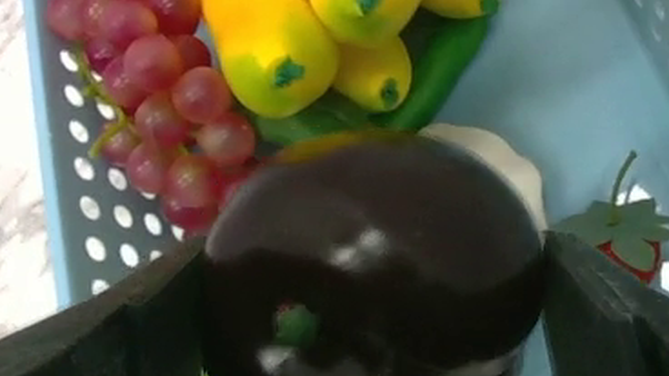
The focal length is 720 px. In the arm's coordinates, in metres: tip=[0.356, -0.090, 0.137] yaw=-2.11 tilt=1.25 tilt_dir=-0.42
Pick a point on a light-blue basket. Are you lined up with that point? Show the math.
Light-blue basket: at (622, 48)
Spot straight below the gripper: (377, 247)
Error right in the picture ≈ 0.053 m
Error up in the picture ≈ 0.095 m
Picture right, in the arm's axes = (cos(yaw), sin(yaw)) = (cos(-2.11), sin(-2.11)) = (-0.513, -0.858)
Picture up, in the arm's axes = (-sin(yaw), cos(yaw)) = (0.858, -0.513)
Move = error right * picture right + error up * picture up = 0.053 * (-0.513, -0.858) + 0.095 * (0.858, -0.513) = (0.054, -0.094) m
Goal = tip + move = (0.356, -0.090) + (0.054, -0.094) = (0.410, -0.184) m
Length of the move = sqrt(0.054^2 + (-0.094)^2) = 0.108 m
Lined up (within 0.02 m)? 0.108 >= 0.02, so no
